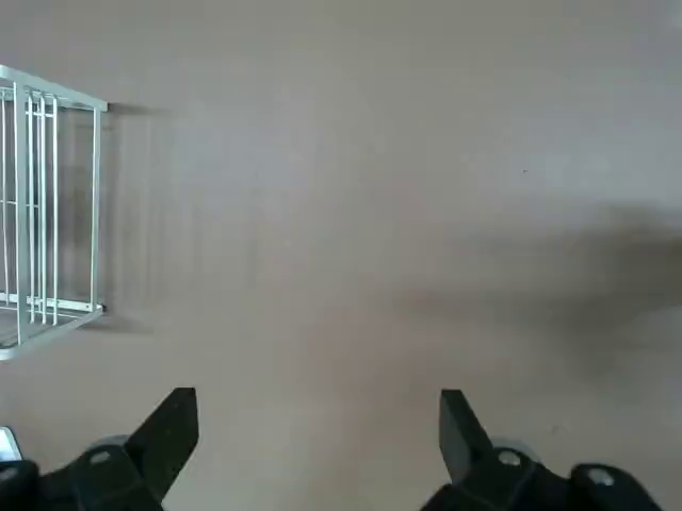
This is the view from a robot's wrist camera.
Q: How far do you reckon pixel (360, 162) is from pixel (561, 102)?
A) 60.5 cm B) 28.1 cm
A: B) 28.1 cm
Q: How far do you reckon pixel (211, 66) is from pixel (451, 462)?
A) 218.8 cm B) 59.8 cm C) 114.3 cm
A: B) 59.8 cm
Q: How far do you reckon pixel (302, 342) is from pixel (413, 446)?
A) 8.8 cm B) 24.1 cm C) 14.6 cm D) 5.4 cm
A: B) 24.1 cm
